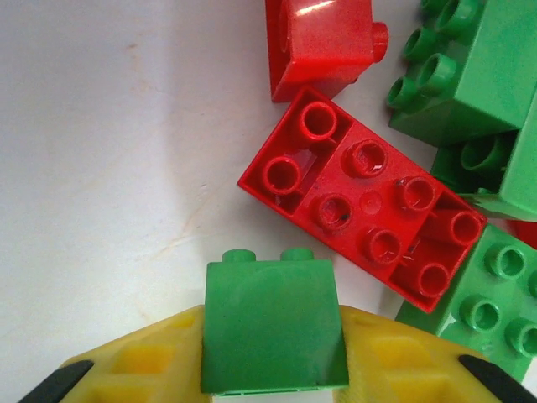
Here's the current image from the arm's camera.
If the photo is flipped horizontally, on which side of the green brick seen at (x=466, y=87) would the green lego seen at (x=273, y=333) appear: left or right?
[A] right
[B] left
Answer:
[A]
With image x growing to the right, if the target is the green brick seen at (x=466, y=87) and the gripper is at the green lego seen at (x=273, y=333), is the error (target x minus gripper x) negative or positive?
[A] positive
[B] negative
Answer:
[A]
